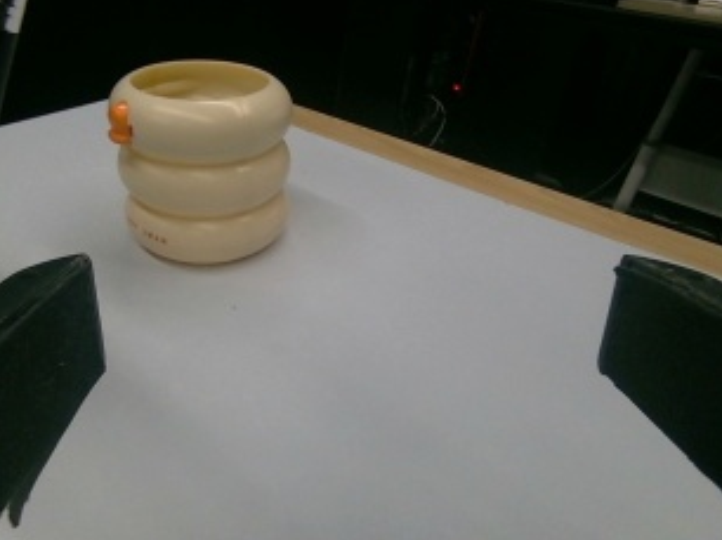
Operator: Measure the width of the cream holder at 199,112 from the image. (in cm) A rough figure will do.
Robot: approx. 9 centimeters
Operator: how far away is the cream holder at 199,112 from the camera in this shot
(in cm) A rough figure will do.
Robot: approx. 25 centimeters
